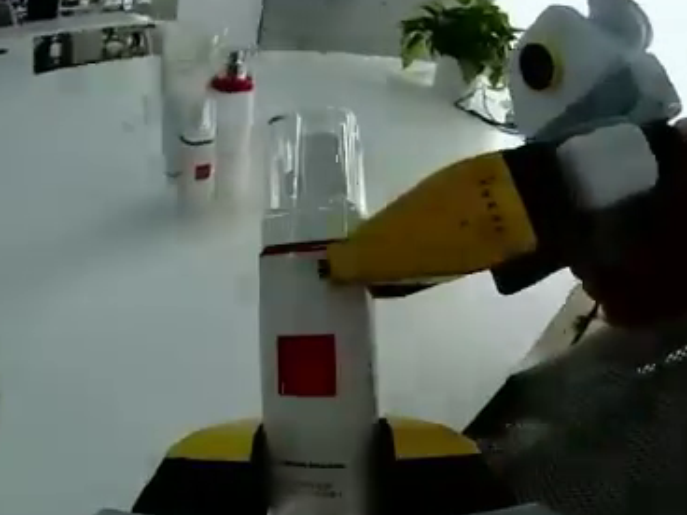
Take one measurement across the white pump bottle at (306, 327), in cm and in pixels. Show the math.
Real size: about 2.9 cm
Opposite edges: (260, 329), (371, 326)
Size in pixels = sqrt((371 - 260)^2 + (329 - 326)^2) = 111 px
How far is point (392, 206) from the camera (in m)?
0.087
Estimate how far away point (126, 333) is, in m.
0.253
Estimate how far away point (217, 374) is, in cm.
24.2
